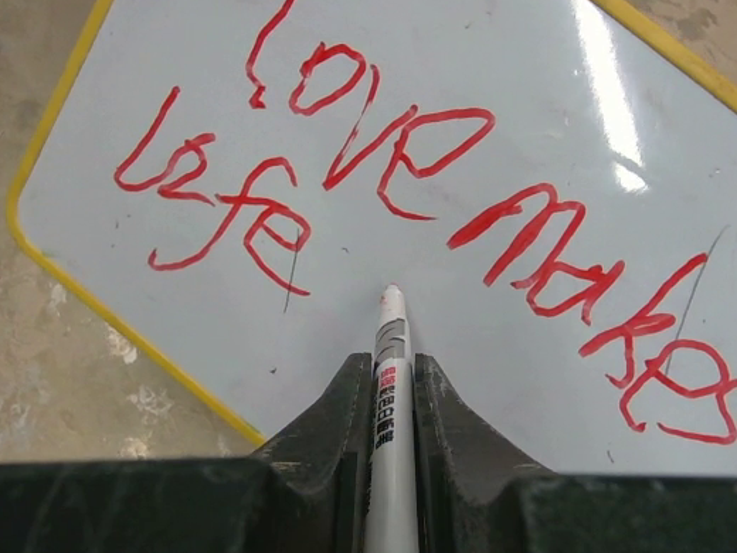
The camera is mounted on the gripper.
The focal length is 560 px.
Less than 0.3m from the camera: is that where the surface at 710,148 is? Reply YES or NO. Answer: YES
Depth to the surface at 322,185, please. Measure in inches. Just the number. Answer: 7.6
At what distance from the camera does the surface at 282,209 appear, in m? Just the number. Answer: 0.197
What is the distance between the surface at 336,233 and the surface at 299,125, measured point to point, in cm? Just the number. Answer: 3.9
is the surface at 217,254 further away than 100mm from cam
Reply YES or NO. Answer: YES
